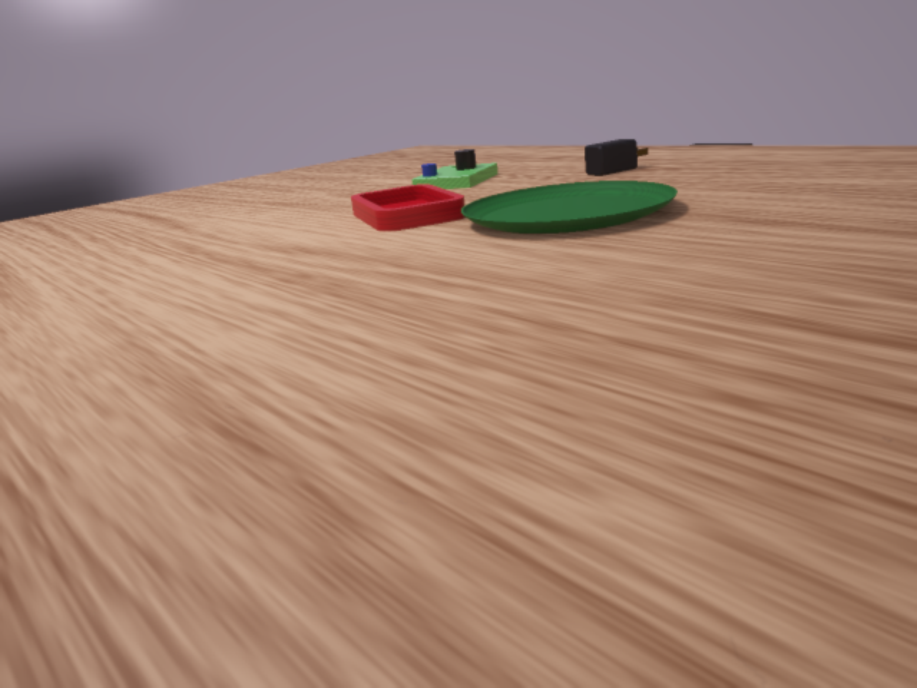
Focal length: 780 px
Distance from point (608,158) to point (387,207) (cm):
19.9 centimetres
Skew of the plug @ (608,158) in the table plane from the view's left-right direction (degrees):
32 degrees
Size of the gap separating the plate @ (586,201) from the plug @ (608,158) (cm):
9.8 centimetres
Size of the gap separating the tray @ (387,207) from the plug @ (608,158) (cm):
14.7 centimetres
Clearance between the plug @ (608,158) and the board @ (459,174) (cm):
9.8 centimetres
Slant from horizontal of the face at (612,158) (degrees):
90 degrees
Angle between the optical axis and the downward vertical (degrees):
71 degrees
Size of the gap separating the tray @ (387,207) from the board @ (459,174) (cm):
6.2 centimetres
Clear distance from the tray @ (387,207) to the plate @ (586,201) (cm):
0.7 centimetres
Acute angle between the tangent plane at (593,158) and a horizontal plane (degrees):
90 degrees
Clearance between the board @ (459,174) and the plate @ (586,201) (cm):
12.2 centimetres
